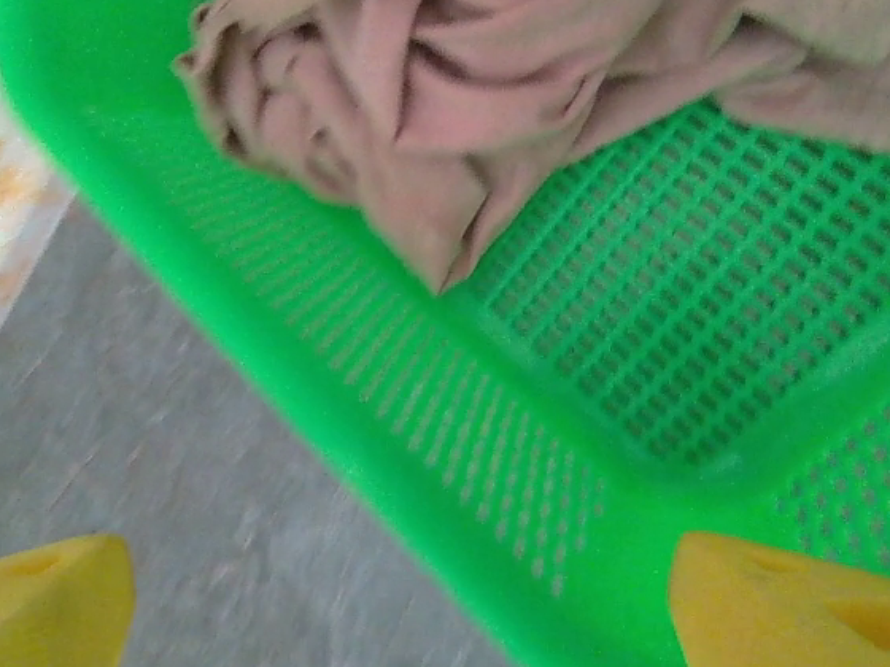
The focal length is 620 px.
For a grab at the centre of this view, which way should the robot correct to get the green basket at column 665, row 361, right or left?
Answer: right
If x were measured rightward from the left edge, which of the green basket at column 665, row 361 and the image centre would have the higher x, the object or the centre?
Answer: the object
